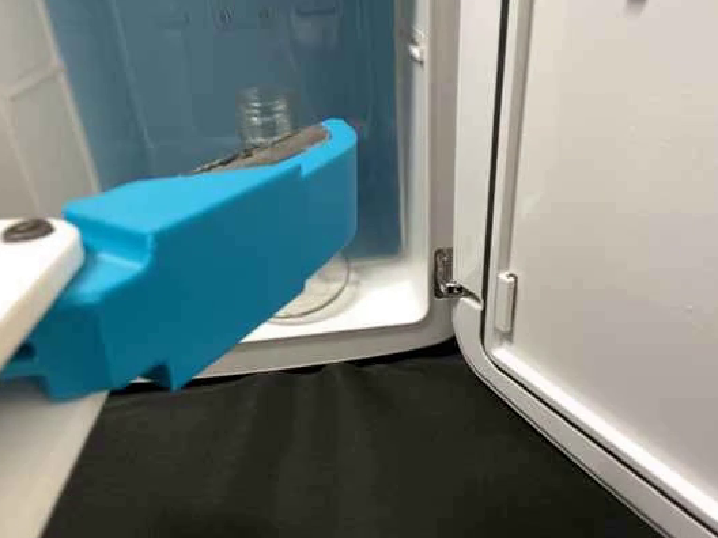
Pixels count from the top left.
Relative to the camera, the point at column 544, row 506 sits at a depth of 29.2 cm.
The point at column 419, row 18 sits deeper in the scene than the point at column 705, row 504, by 5.4 cm.
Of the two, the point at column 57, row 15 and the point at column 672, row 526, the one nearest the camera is the point at column 672, row 526.
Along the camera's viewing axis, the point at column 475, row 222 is 31.5 cm out.
